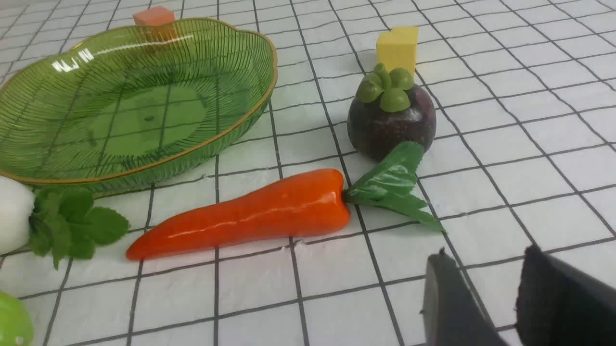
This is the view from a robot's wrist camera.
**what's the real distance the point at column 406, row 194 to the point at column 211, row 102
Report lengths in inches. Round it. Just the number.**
9

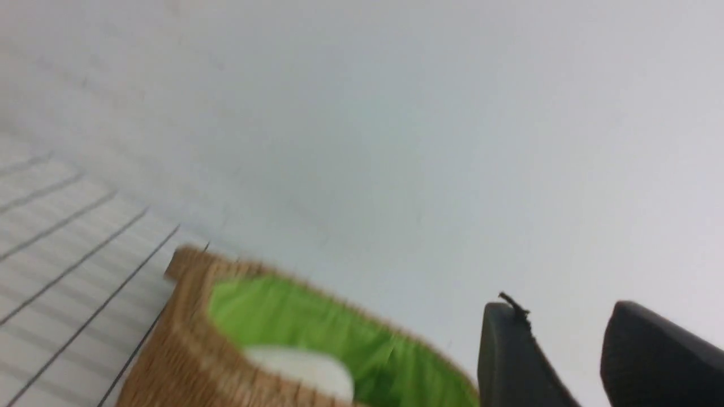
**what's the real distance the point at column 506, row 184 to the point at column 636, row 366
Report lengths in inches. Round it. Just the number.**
20

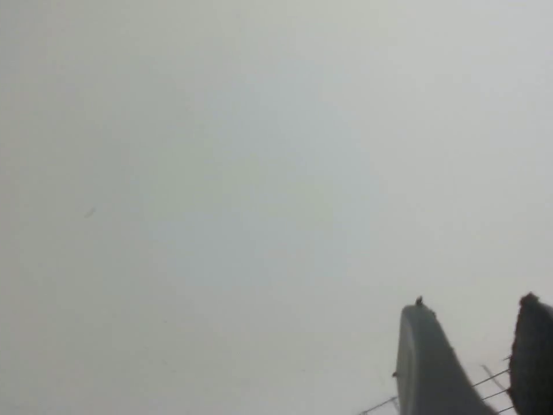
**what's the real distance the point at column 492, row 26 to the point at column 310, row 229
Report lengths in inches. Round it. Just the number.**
10

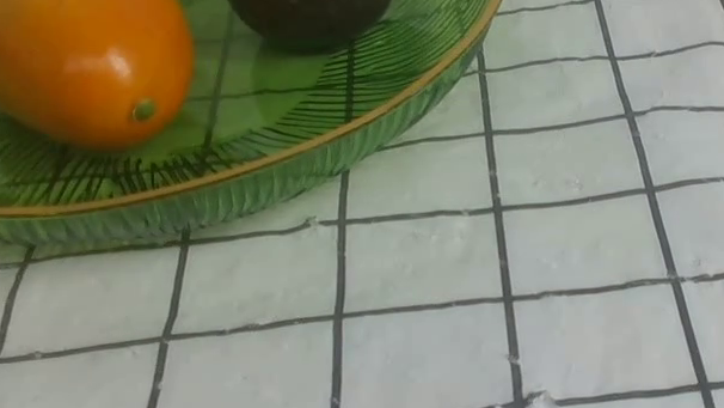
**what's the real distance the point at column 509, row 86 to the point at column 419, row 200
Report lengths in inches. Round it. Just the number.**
3

